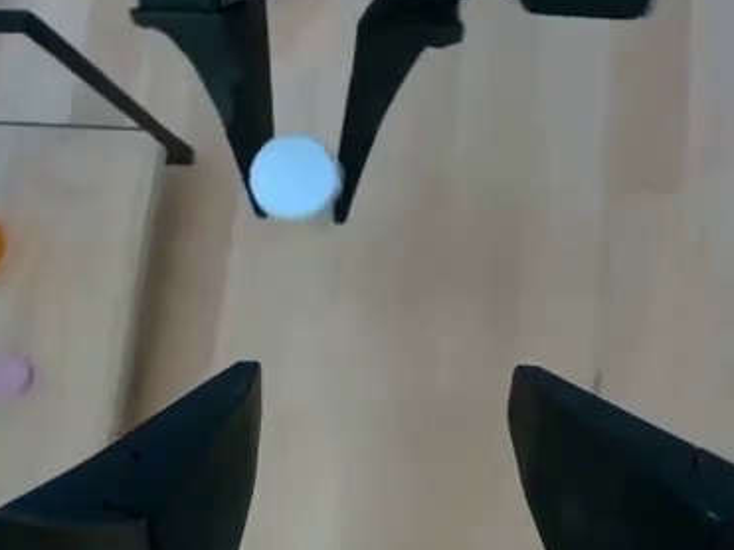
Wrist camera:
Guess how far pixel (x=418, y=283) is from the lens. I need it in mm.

410 mm

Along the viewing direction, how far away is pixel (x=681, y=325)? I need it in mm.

386 mm

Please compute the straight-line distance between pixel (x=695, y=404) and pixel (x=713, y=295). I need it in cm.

6.5 cm

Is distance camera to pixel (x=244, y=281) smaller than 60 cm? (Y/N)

Y

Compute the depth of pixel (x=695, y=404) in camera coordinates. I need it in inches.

14.8 in

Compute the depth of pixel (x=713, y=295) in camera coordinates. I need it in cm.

38.7 cm

